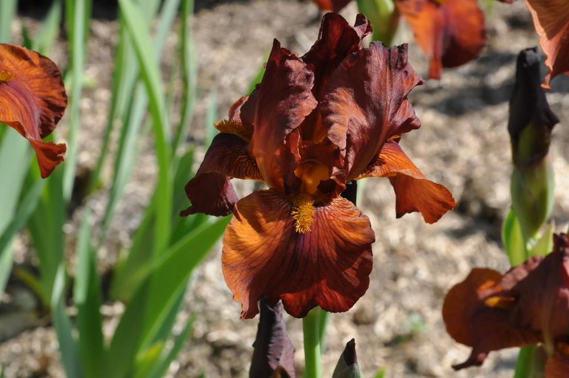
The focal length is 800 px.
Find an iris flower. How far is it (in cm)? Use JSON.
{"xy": [313, 170], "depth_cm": 32.7}
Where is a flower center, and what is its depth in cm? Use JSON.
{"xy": [302, 211], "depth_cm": 30.9}
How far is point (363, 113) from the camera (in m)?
0.302
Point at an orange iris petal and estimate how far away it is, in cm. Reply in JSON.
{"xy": [296, 255], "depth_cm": 29.6}
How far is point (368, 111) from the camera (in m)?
0.302
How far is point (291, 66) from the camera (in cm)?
29.8
